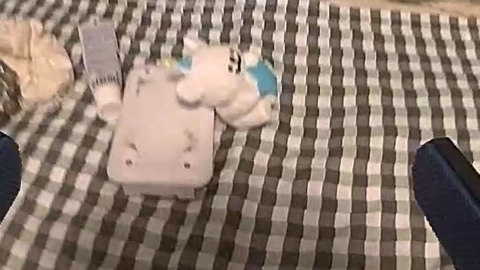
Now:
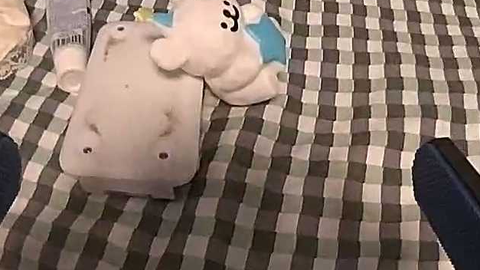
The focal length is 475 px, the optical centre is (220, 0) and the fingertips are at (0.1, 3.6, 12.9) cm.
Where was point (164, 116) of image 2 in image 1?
[186, 137]
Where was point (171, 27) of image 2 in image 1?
[189, 70]
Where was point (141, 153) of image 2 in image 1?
[169, 164]
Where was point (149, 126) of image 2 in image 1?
[175, 144]
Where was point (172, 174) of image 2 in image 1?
[193, 179]
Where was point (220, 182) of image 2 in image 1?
[229, 184]
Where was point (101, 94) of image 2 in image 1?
[136, 121]
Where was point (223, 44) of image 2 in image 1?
[229, 82]
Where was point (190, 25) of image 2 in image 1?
[204, 68]
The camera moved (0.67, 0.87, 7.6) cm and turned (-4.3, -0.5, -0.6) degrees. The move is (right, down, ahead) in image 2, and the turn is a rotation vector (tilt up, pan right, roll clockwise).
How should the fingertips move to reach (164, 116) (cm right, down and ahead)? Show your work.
Match in image 1: (186, 137)
Lens distortion: small
Without the rotation = (186, 137) rotated by (4.3, 0.5, 0.6) degrees = (190, 99)
Disparity in x = 190 − 164 = 26 px
Pixels from centre = 190 − 220 = -30 px
Depth = (focal length × move right − pixels from centre × move ahead) ÷ disparity = (475 × 0.67 − (-30) × 7.6) ÷ 26 = (318.25 − (-228)) ÷ 26 = 546.25 ÷ 26 = 21.0 cm
Right of the camera ≈ -2.5 cm
Down from the camera ≈ 5.3 cm
From the fingertips = (right, down, depth) − fingertips = (-2.5, 5.3, 21.0) − (0.1, 3.6, 12.9) = (-2.6, 1.7, 8.1) cm
Would the fingertips close on that exact spot? no
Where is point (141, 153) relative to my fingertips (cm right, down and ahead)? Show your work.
Match in image 1: (169, 164)
Lens distortion: small
Without the rotation = (169, 164) rotated by (4.3, 0.5, 0.6) degrees = (173, 124)
Disparity in x = 173 − 141 = 32 px
Pixels from centre = 173 − 220 = -47 px
Depth = (focal length × move right − pixels from centre × move ahead) ÷ disparity = (475 × 0.67 − (-47) × 7.6) ÷ 32 = (318.25 − (-357.2)) ÷ 32 = 675.45 ÷ 32 = 21.1 cm
Right of the camera ≈ -3.7 cm
Down from the camera ≈ 7.1 cm
From the fingertips = (right, down, depth) − fingertips = (-3.7, 7.1, 21.1) − (0.1, 3.6, 12.9) = (-3.8, 3.5, 8.2) cm
Would the fingertips close on that exact spot? no
